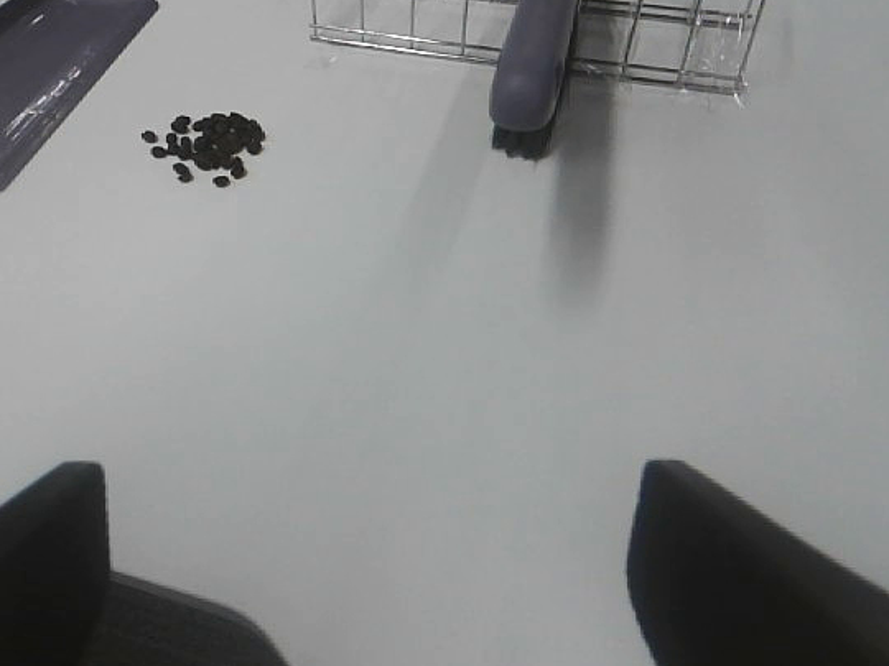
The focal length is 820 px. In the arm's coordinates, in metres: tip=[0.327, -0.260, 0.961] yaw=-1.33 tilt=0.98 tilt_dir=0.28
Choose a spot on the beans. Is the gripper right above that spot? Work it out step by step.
Beans: pixel (208, 143)
Going straight down, the gripper lands: below the image
Error right in the image ≈ -0.110 m
Error up in the image ≈ 0.346 m
Image right, in the arm's axes = (cos(yaw), sin(yaw)) = (cos(-1.33), sin(-1.33)) = (0.238, -0.971)
Image up, in the arm's axes = (-sin(yaw), cos(yaw)) = (0.971, 0.238)
Move = error right * image right + error up * image up = -0.110 * (0.238, -0.971) + 0.346 * (0.971, 0.238) = (0.310, 0.189) m
New position = tip + move = (0.327, -0.260) + (0.310, 0.189) = (0.637, -0.071) m
Distance to move = sqrt(0.310^2 + 0.189^2) = 0.363 m
Lined up (within 0.02 m)? 0.363 >= 0.02, so no
